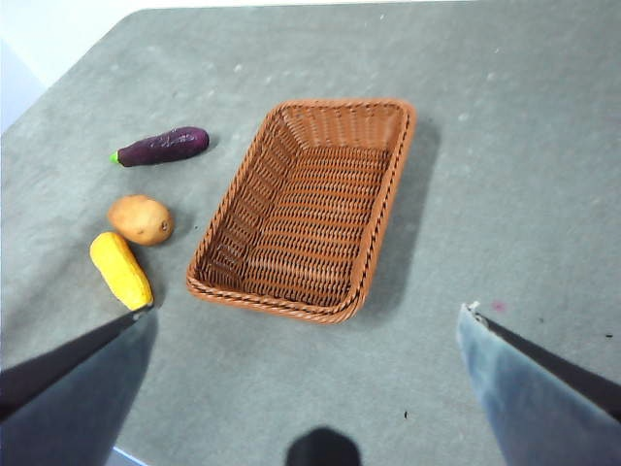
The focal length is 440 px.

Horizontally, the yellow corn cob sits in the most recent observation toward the left.
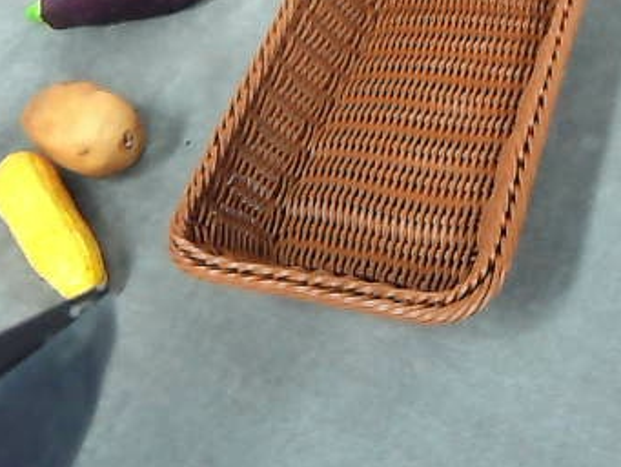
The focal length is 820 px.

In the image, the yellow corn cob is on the left.
